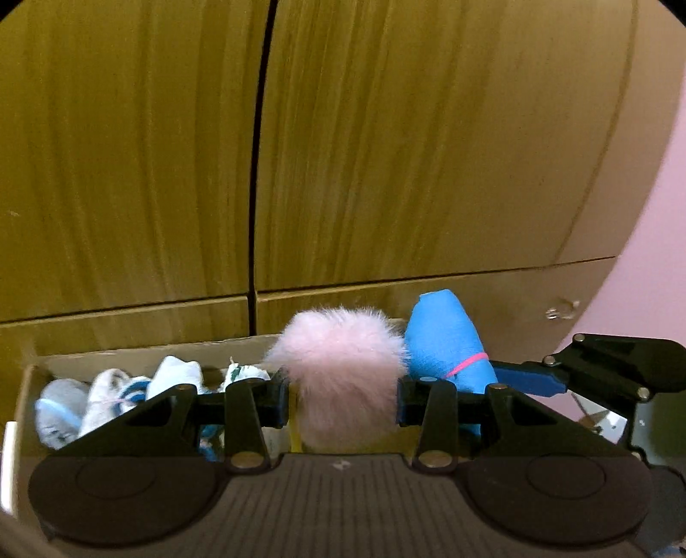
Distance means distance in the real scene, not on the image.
range the point at (422,399) to the point at (301,471) - 0.057 meters
the point at (301,471) depth estimate - 0.053 meters
point-to-point distance the point at (163,402)–the point at (425,482) - 0.074 meters
camera-to-point at (163,402) distance - 0.078 meters
more distant: the point at (422,399) or the point at (237,443) - the point at (422,399)
